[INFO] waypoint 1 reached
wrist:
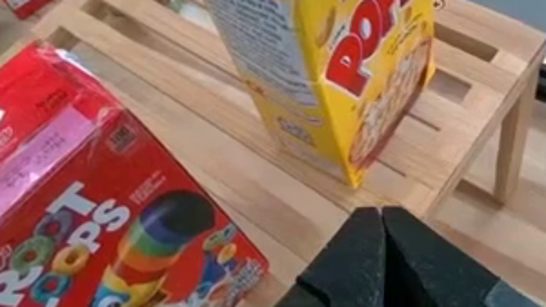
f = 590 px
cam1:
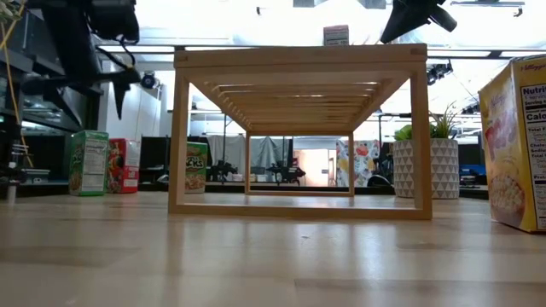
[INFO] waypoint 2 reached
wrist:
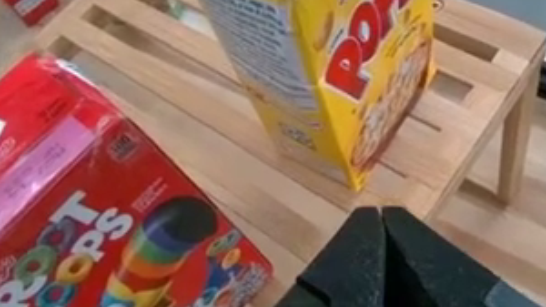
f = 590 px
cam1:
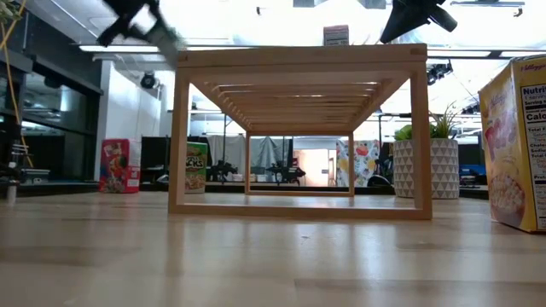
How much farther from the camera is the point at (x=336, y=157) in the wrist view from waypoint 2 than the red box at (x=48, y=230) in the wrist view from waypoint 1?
7.8 centimetres
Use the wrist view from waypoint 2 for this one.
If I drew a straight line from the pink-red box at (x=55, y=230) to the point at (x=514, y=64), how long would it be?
about 20.8 centimetres
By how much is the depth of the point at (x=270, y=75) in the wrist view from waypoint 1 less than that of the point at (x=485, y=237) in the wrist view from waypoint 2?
19.8 centimetres
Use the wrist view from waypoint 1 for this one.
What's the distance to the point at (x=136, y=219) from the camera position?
about 17.0 centimetres
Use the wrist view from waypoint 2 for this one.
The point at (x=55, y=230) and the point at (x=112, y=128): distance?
about 2.9 centimetres
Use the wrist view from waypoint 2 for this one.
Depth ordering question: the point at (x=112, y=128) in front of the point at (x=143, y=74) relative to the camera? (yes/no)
yes
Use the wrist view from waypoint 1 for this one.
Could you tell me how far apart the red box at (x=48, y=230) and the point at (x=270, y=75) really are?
about 8.4 centimetres
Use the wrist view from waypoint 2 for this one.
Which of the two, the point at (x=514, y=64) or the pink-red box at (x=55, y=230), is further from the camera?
the point at (x=514, y=64)
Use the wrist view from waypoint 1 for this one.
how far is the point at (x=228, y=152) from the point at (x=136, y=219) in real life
about 11.2 centimetres
